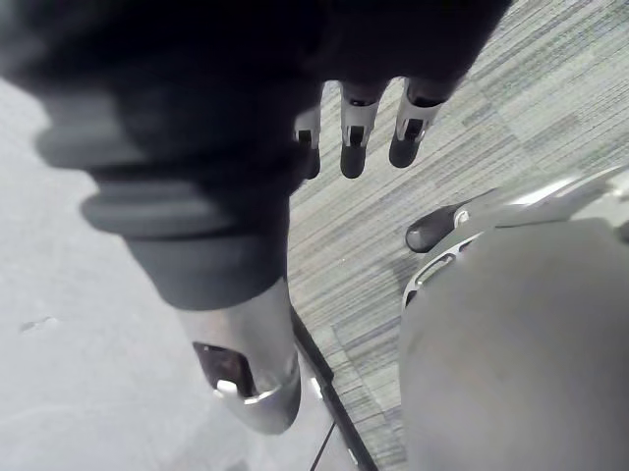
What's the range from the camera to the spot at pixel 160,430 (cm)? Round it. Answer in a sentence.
Its depth is about 35 cm.

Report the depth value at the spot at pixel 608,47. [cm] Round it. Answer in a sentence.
I'd estimate 50 cm.

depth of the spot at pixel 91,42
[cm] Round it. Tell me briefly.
About 4 cm from the camera.

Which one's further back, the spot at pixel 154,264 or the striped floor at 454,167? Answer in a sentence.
The striped floor at 454,167 lies farther out.

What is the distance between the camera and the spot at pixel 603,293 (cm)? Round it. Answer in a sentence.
I'd estimate 11 cm.

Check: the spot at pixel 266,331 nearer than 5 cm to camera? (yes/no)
No

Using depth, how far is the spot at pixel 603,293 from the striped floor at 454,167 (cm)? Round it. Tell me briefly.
roughly 53 cm

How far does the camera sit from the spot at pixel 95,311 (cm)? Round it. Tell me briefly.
37 cm from the camera.

